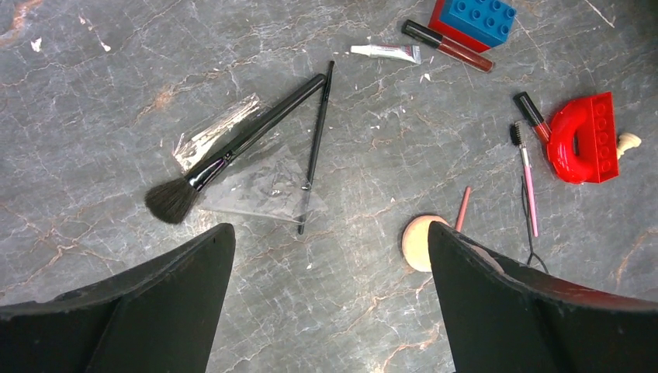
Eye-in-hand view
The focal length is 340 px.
Prompt: Is the big black brush @ (170, 198) within 300 mm of the gripper fingertips along a straight line? Write 1 for yes and 0 for no.
Response: 1

Prompt: Of the thin brush @ (514, 131) and the dark red lip tube @ (428, 36), which one is closer to the gripper's fingertips?
Response: The dark red lip tube.

Prompt: right or left: where does the thin brush @ (514, 131) have to go to get to the small white tube @ (398, 52)?
Response: Left.

